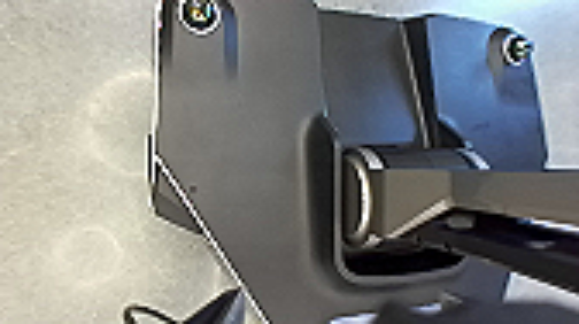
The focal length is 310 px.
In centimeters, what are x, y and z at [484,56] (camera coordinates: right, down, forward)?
(34.0, -18.4, 54.4)

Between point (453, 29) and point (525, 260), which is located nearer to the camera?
point (525, 260)

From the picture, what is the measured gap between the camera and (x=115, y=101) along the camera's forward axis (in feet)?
2.173

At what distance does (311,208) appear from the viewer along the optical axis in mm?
403

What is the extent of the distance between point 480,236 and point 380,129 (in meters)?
0.271

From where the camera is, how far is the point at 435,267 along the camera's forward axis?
43.3cm

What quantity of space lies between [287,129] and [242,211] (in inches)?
4.89

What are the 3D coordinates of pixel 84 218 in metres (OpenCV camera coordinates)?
(-0.427, 0.118, 0.651)

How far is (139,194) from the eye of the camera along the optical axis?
26.57 inches

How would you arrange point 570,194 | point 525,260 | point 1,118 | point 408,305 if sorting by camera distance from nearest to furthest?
point 570,194
point 525,260
point 408,305
point 1,118

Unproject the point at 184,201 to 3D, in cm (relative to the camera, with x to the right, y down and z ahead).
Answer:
(-12.9, 4.9, 38.5)

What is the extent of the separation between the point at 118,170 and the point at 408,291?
23.60 inches

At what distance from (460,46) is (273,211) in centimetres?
42.8

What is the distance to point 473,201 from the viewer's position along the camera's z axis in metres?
0.255

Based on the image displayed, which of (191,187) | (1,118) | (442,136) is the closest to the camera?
(191,187)

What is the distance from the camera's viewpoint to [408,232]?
1.069ft

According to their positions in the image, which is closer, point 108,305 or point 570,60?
point 108,305

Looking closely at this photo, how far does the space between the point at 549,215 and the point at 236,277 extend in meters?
0.312

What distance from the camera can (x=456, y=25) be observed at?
0.539 meters

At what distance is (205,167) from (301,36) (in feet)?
0.760

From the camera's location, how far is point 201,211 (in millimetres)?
384

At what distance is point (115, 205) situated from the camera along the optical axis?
0.664m

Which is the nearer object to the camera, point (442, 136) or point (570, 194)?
point (570, 194)
